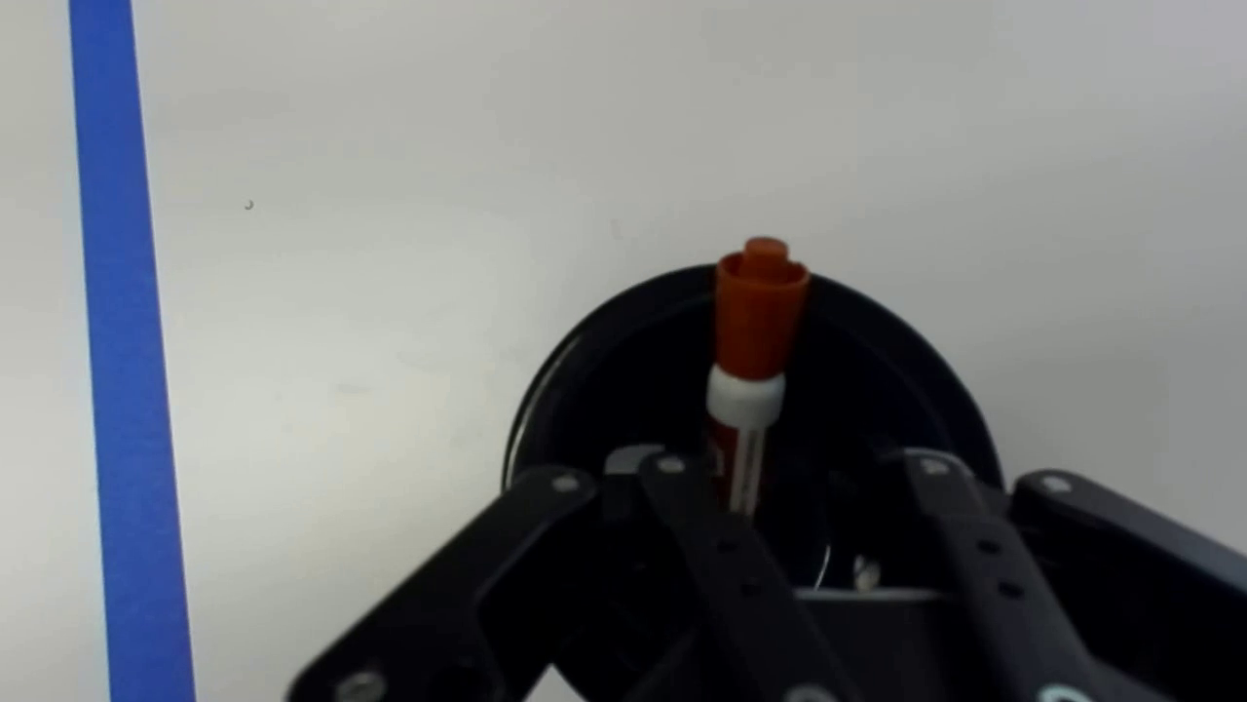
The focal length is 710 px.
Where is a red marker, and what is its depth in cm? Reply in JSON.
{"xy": [760, 279], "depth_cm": 14.4}
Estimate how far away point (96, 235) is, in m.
0.256
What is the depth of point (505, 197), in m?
0.266
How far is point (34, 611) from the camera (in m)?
0.219
